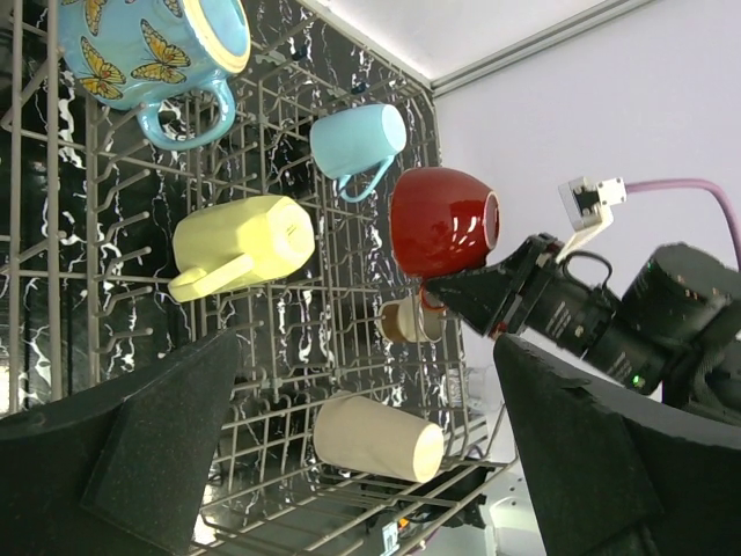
**Can you estimate how wide the cup at <233, 246> actually is (cm)? Format: JSON**
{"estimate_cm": 7.4}

**Length of the cup at <233, 246> (cm)? Format: JSON**
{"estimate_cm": 12.8}

**Kindly provide the distance between the light blue mug at <137, 52> and the cup at <233, 246>. Report lengths in cm. Format: JSON**
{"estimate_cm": 15.5}

